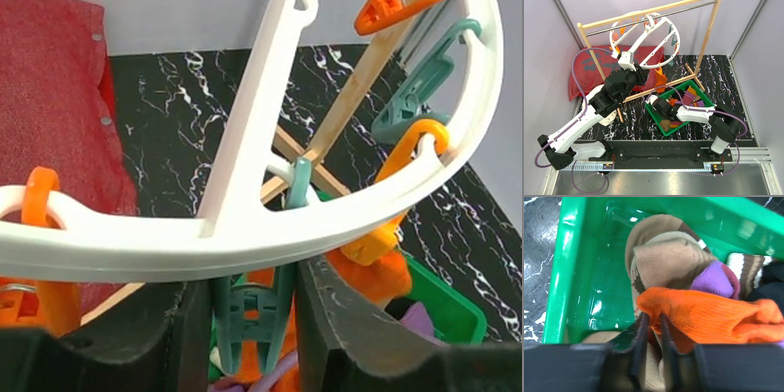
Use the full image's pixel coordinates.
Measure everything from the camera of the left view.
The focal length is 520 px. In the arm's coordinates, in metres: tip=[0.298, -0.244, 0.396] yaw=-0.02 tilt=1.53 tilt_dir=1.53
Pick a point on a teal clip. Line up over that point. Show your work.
Teal clip: pixel (256, 321)
Going straight down, the gripper lands at: (258, 253)
Error right in the image ≈ -0.001 m
Error up in the image ≈ -0.021 m
Image right, in the arm's axes = (cos(yaw), sin(yaw)) = (cos(-0.02), sin(-0.02)) = (1.000, -0.020)
Image up, in the arm's axes = (-sin(yaw), cos(yaw)) = (0.020, 1.000)
Move = error right * image right + error up * image up = -0.001 * (1.000, -0.020) + (-0.021) * (0.020, 1.000) = (-0.001, -0.021) m
Target = tip + move = (0.298, -0.244) + (-0.001, -0.021) = (0.297, -0.265) m
Length of the move = sqrt((-0.001)^2 + (-0.021)^2) = 0.021 m
Lined up before moving (within 0.02 m)? 0.021 >= 0.02, so no
